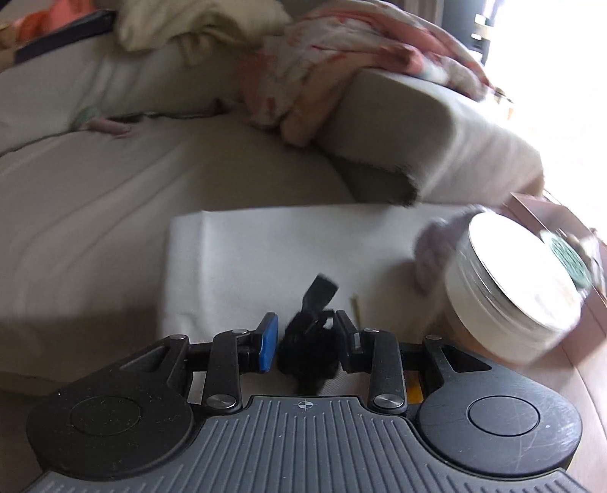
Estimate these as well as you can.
- Pick the nearer of the surface at (406, 355) and the sofa @ (113, 182).
- the surface at (406, 355)
- How much deeper does the surface at (129, 145) sit in the image than the surface at (480, 110)? In mm, please.
- 183 mm
- In this picture, how far from the camera is the surface at (257, 157)? In mm, please.
- 477 mm
- How far does the camera sit from the surface at (360, 103)? In mm, please.
- 405 mm
- Quick one: depth of the surface at (296, 290)? In mm, please.
- 201 mm
- In this picture, how far from the camera is the surface at (215, 313)? In mm, please.
- 175 mm
- Let me check the distance from the surface at (296, 290) to the sofa @ (113, 182). In mm, please.
- 371 mm
